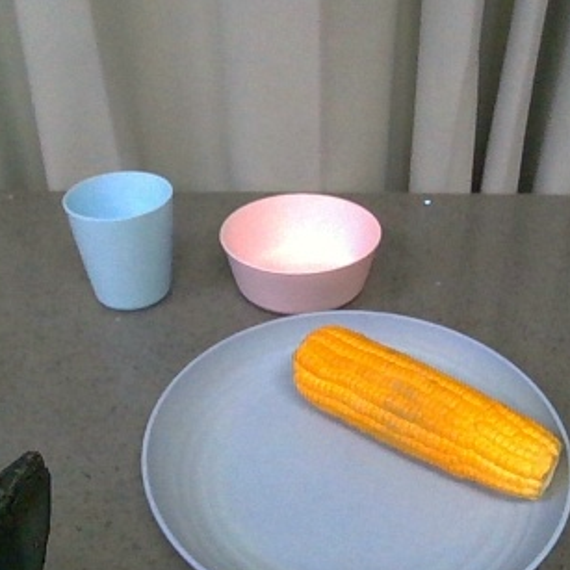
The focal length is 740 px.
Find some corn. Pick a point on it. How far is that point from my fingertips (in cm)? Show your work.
Where the fingertips would meet: at (350, 470), depth ~ 10.0 cm
Corn: at (385, 392), depth ~ 40.0 cm
Ahead = object depth - fingertip depth = 40.0 - 10.0 = 30.0 cm
Right of the fingertips ~ 4.2 cm
Down from the fingertips ~ 2.5 cm
Distance = sqrt(ahead**2 + right**2 + down**2) = sqrt(30.0**2 + 4.2**2 + 2.5**2) = 30.4 cm
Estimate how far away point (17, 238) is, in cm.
65.4
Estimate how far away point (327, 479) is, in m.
0.402
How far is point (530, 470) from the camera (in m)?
0.367
